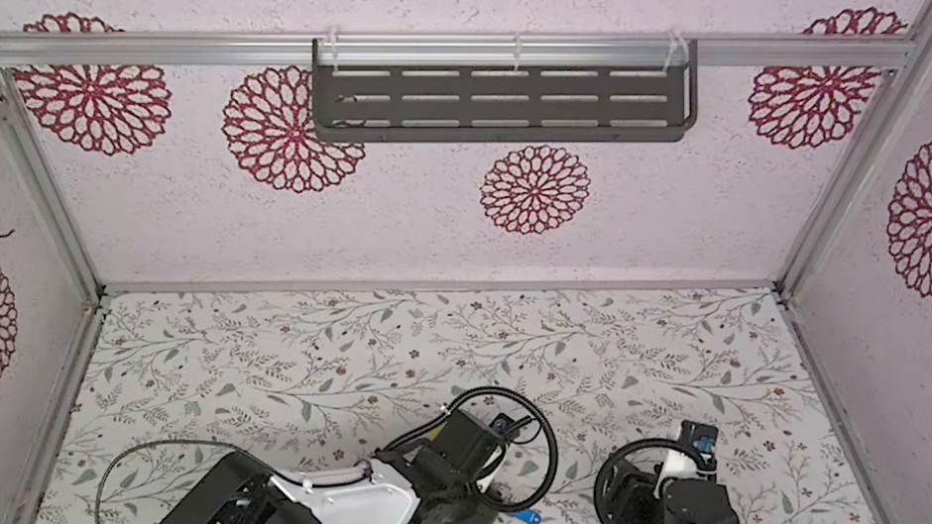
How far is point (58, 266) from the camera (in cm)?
119.8
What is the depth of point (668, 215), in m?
1.181
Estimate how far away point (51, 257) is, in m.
1.182
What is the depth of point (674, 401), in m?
1.099
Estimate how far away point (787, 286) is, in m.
1.268
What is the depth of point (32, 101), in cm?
101.6
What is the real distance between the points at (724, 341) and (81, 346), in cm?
104.3
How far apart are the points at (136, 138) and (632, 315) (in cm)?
80.9
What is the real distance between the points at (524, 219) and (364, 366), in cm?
35.7
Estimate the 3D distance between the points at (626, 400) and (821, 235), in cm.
42.8
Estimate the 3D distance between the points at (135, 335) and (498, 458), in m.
0.665
